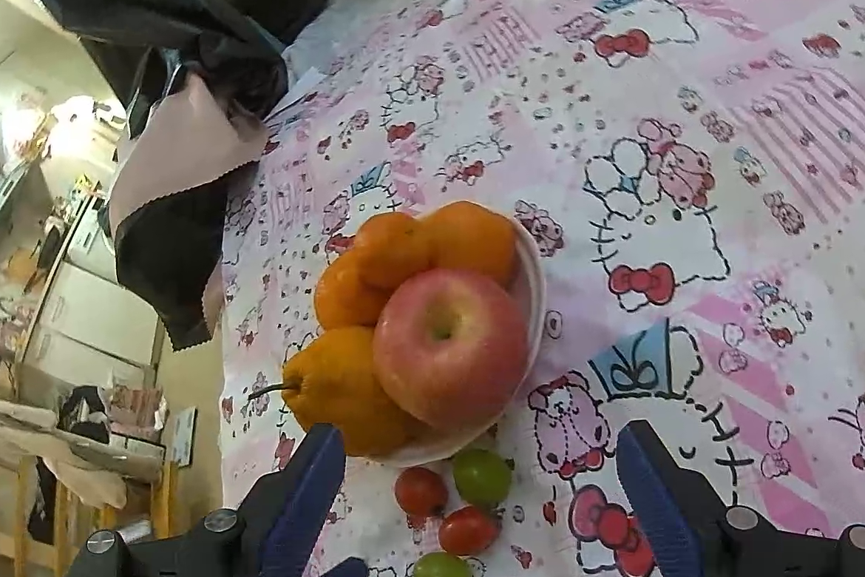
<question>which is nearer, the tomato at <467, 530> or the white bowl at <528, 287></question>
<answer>tomato</answer>
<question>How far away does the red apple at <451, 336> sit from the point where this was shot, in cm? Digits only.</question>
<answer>22.1</answer>
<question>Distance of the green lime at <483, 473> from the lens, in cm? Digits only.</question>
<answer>24.7</answer>
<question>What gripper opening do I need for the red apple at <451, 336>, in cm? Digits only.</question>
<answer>7.9</answer>
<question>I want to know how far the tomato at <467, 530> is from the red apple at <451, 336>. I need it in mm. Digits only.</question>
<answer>112</answer>
